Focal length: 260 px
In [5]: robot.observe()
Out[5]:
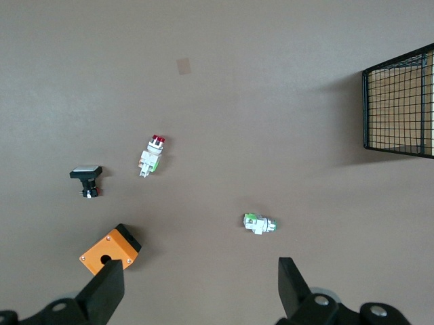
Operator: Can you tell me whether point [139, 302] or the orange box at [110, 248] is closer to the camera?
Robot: Checking point [139, 302] against the orange box at [110, 248], the one with less depth is the orange box at [110, 248].
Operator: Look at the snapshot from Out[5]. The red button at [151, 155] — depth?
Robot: The z-distance from the camera to the red button at [151, 155] is 50.2 cm.
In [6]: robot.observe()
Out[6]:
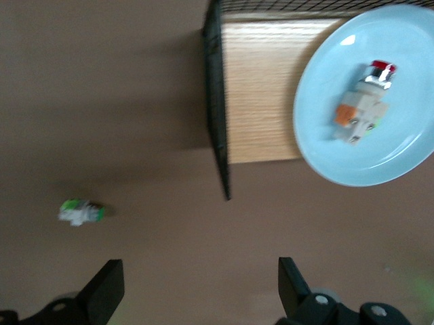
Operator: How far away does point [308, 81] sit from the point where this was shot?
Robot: Relative to the camera, point [308, 81] sits at a depth of 26.5 cm.
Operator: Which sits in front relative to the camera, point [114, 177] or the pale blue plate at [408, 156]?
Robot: Of the pale blue plate at [408, 156] and point [114, 177], the one nearer the lens is the pale blue plate at [408, 156].
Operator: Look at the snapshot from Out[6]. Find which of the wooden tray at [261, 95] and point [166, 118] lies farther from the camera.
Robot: Of the wooden tray at [261, 95] and point [166, 118], the camera is farther from point [166, 118].
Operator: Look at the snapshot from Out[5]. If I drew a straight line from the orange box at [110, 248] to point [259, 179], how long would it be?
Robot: The estimated distance from point [259, 179] to the orange box at [110, 248] is 31.7 cm.
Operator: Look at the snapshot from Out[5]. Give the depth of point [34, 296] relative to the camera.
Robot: The estimated depth of point [34, 296] from the camera is 56.9 cm.
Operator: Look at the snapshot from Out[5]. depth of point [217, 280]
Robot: In camera coordinates, point [217, 280] has a depth of 57.3 cm.
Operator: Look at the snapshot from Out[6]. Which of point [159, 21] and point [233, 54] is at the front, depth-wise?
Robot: Comparing point [159, 21] and point [233, 54], the smaller distance from the camera belongs to point [233, 54].
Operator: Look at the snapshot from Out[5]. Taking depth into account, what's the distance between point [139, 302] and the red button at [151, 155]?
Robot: The Euclidean distance from point [139, 302] to the red button at [151, 155] measures 33.6 cm.
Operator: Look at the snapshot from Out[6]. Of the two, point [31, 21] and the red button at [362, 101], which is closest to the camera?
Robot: Comparing point [31, 21] with the red button at [362, 101], the nearer to the camera is the red button at [362, 101].
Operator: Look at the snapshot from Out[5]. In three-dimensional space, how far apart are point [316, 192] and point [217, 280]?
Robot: A string stretched from point [316, 192] to point [217, 280] would measure 28.4 cm.
